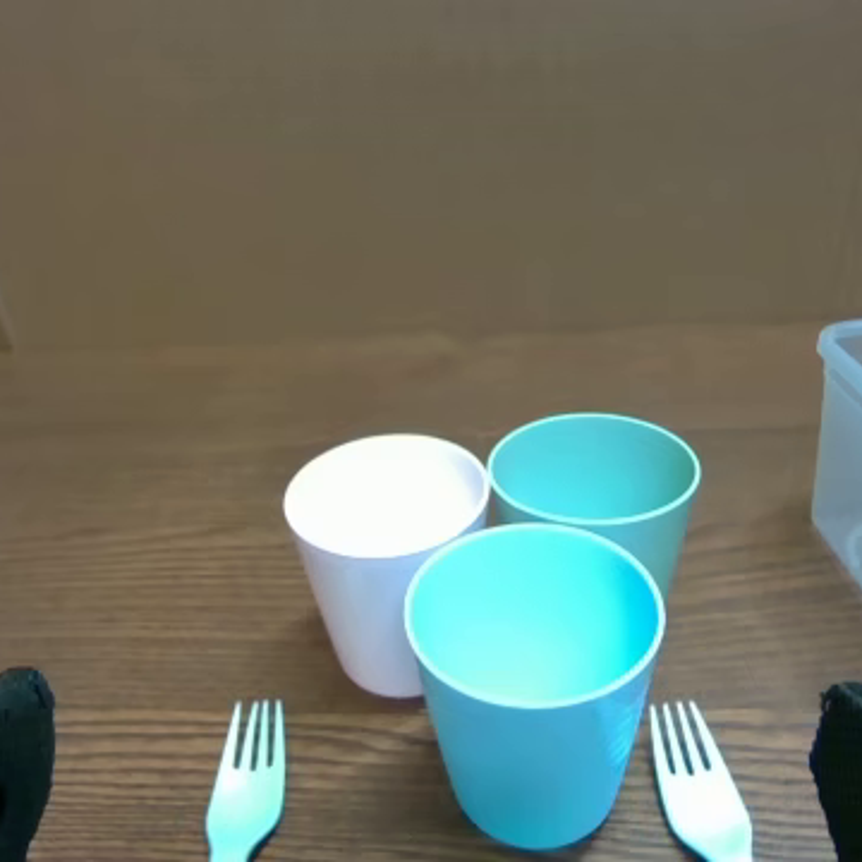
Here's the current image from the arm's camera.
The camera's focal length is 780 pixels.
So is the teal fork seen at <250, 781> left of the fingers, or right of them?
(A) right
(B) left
B
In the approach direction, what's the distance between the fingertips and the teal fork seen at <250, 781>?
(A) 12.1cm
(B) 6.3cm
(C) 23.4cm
A
